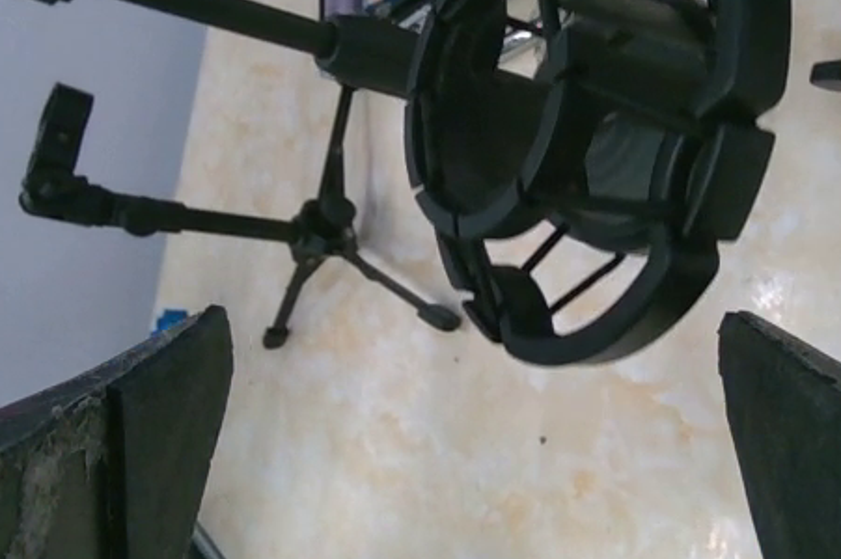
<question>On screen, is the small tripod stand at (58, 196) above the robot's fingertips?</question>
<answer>yes</answer>
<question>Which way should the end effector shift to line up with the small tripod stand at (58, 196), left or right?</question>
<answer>left</answer>
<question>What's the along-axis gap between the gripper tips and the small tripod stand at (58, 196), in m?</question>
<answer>0.185</answer>
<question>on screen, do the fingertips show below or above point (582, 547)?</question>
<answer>above</answer>
